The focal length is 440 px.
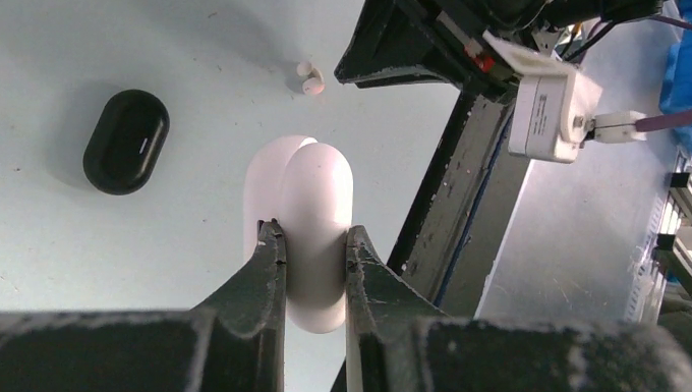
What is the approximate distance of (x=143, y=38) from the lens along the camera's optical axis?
28.0 centimetres

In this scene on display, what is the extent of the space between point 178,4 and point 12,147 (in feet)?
0.46

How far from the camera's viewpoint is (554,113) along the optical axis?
0.22m

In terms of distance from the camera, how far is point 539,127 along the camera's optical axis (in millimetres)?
220

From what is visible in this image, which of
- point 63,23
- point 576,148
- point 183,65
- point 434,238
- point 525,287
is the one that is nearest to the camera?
point 576,148

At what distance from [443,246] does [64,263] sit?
0.33 m

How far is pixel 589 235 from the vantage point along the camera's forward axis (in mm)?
623

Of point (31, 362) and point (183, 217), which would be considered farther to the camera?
point (183, 217)

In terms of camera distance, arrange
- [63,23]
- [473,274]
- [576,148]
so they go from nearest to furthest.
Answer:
[576,148] → [63,23] → [473,274]

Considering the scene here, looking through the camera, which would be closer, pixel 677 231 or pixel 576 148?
pixel 576 148

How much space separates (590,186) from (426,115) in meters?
0.33

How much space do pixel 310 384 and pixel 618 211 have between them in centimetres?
71.8

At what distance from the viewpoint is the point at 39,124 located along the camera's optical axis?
24.9cm

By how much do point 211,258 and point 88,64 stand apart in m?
0.15

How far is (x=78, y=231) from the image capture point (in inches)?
10.36

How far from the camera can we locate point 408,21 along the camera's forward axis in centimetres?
27.6

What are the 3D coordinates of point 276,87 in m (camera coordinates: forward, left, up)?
(0.338, 0.055, 0.085)

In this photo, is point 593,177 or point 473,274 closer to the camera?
point 473,274

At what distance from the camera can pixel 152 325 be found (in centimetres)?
3.3

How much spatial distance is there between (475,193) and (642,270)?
0.44 metres

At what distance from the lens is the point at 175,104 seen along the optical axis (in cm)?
29.4

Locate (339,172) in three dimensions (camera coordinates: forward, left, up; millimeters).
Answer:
(136, 2, 7)

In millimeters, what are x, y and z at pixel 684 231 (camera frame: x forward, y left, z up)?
(800, -602, -63)
